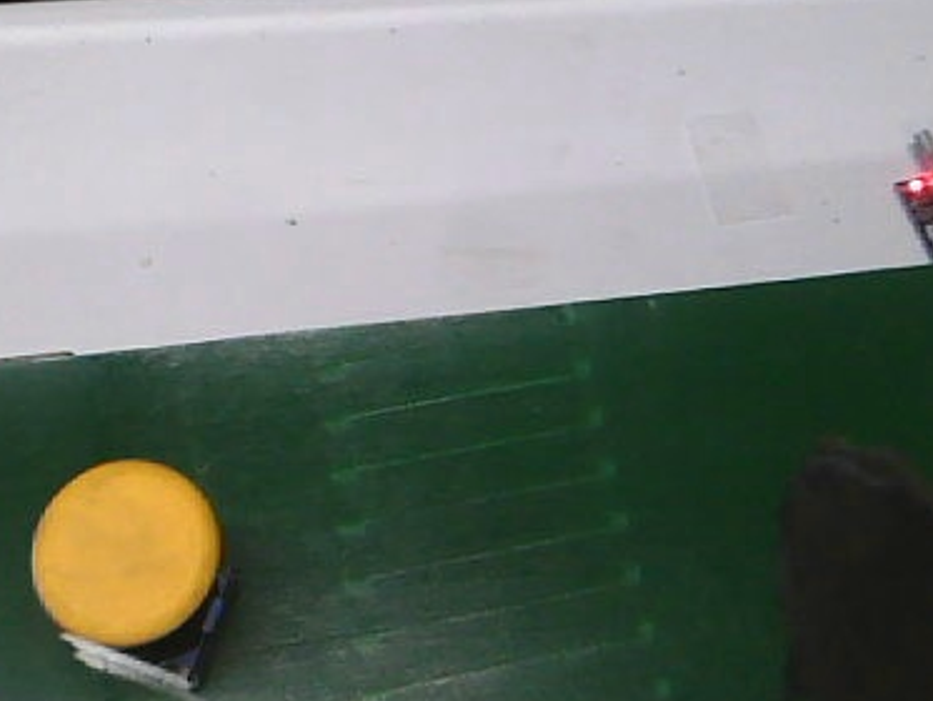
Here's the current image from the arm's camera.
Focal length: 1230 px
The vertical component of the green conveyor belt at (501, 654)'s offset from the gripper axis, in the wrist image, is 13.9 centimeters down.
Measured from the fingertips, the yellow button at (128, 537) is 14.8 centimeters away.
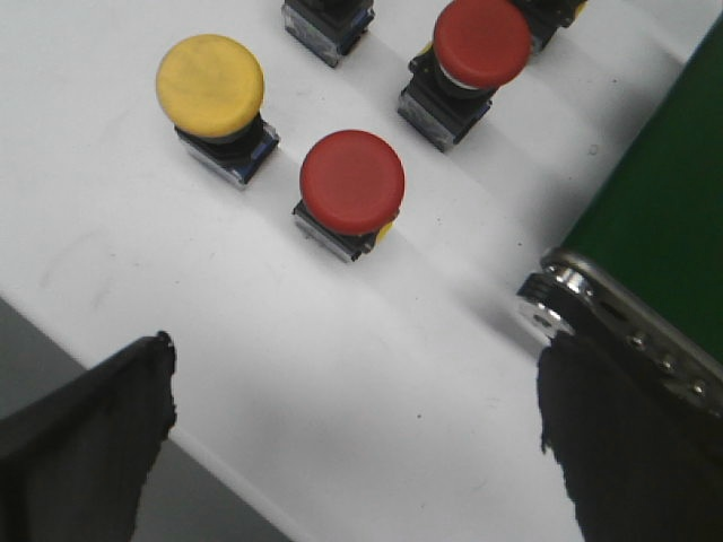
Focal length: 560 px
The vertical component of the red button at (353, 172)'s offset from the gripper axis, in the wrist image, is 2.7 centimeters up.
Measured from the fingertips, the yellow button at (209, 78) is 13.8 centimeters away.
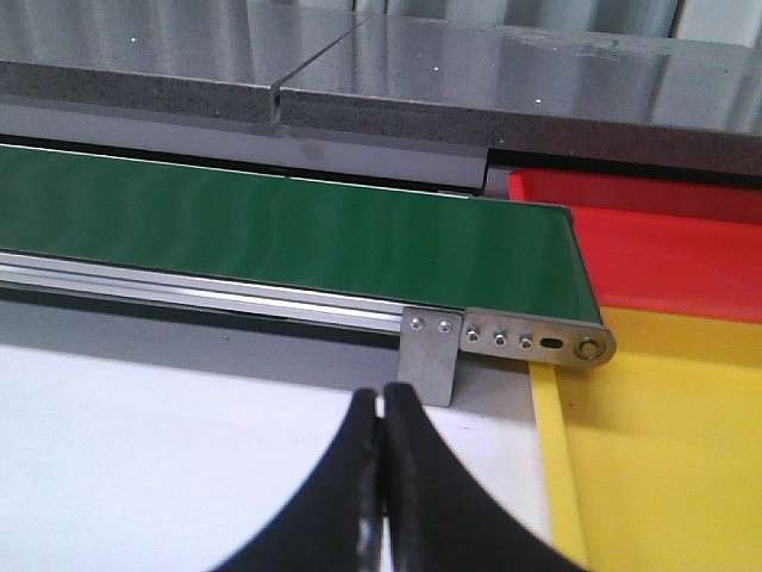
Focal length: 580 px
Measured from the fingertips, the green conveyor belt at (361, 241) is 26.6 centimeters away.
